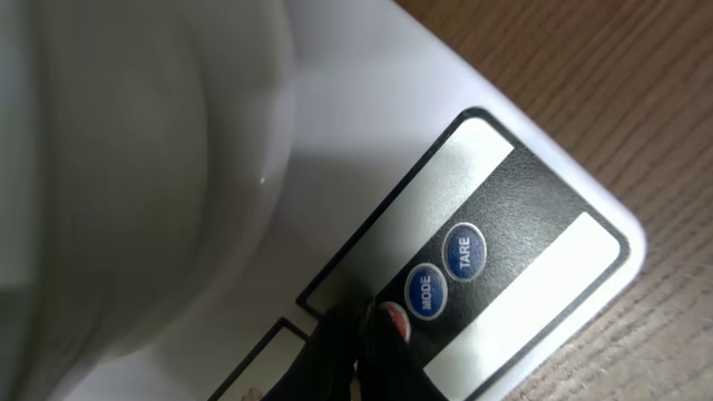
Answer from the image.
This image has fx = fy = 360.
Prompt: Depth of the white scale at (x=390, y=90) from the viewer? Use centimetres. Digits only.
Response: 8.6

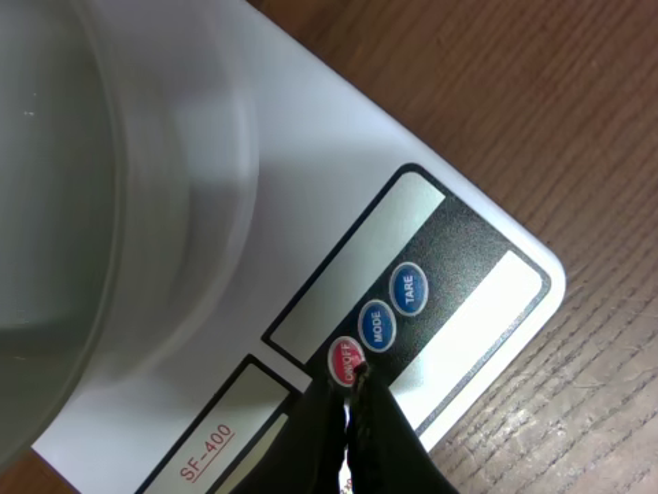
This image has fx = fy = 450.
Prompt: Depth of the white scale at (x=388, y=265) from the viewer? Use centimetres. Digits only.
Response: 12.7

